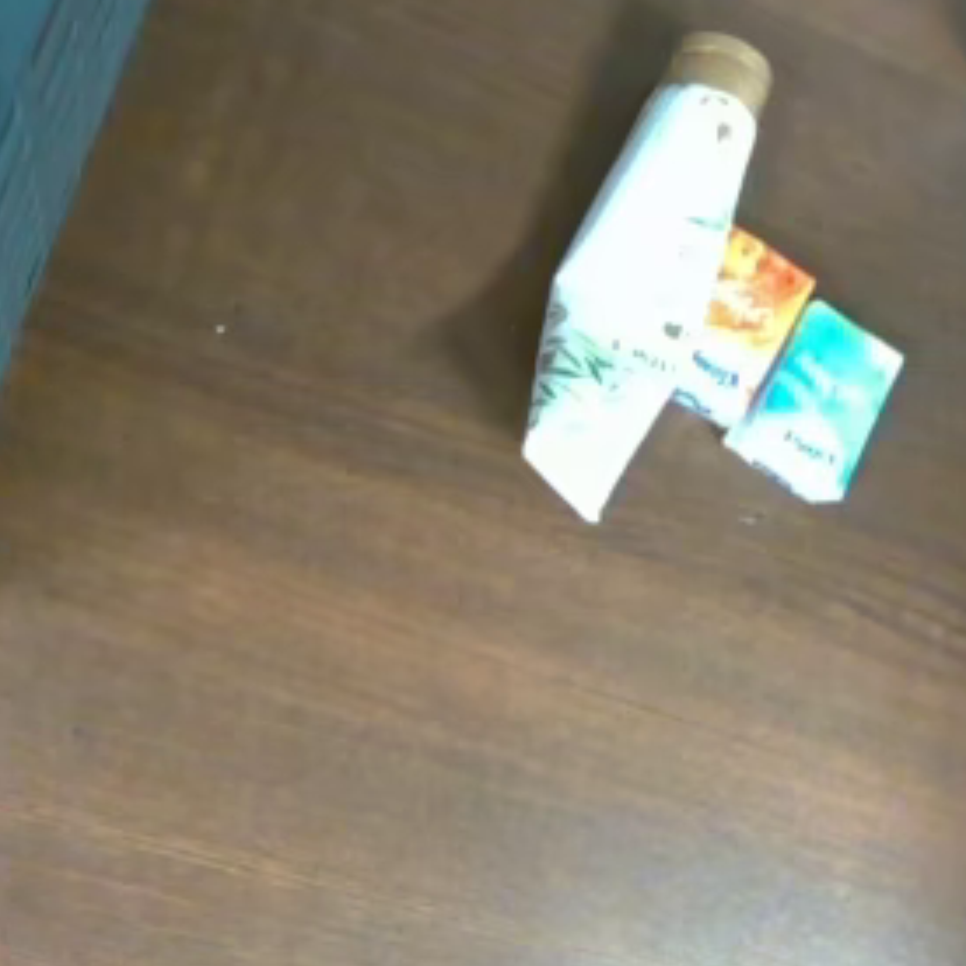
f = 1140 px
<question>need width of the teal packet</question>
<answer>4.8 cm</answer>
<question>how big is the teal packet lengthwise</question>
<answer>7.7 cm</answer>
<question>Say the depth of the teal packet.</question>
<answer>48.8 cm</answer>
